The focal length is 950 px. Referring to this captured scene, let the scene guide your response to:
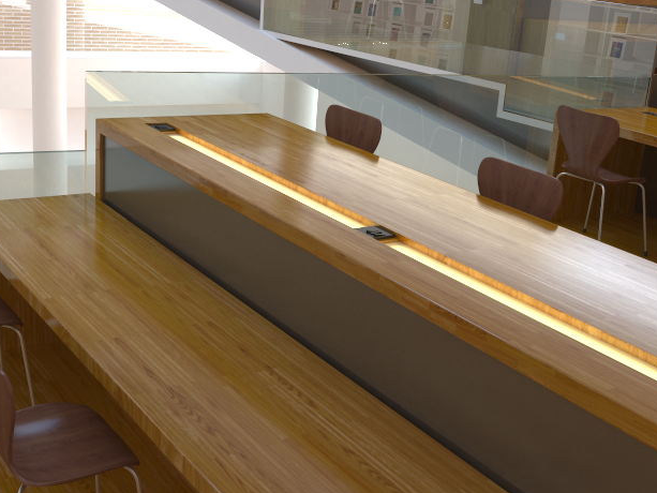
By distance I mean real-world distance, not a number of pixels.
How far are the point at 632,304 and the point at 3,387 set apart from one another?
143 cm

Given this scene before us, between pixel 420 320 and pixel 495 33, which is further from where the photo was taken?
pixel 495 33

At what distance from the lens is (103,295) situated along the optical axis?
2849mm

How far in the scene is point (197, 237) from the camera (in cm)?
312

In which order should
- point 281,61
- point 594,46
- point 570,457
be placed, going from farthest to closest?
point 281,61
point 594,46
point 570,457

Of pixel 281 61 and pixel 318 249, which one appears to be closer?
pixel 318 249

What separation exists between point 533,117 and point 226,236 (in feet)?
8.23

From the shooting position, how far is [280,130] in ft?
12.5

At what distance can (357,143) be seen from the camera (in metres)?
3.84

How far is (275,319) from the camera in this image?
2.74 metres

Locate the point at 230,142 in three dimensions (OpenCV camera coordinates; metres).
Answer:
(-0.36, -0.39, 3.53)

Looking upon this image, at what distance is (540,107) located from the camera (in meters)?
4.94

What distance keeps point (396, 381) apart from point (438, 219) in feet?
2.09

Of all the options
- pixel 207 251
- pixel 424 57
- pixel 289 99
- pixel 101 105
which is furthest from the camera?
pixel 424 57

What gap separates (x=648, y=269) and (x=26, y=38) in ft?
44.0

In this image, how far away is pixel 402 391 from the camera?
2262mm

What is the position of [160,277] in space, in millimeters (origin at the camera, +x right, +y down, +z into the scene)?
(-525, 95, 3027)

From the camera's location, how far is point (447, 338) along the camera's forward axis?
209cm

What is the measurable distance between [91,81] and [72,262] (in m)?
0.99

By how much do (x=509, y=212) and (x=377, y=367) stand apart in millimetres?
797

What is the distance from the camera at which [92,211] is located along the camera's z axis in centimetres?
364

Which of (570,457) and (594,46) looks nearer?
(570,457)

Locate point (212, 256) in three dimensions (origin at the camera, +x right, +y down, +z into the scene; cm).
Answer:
(-36, 3, 304)
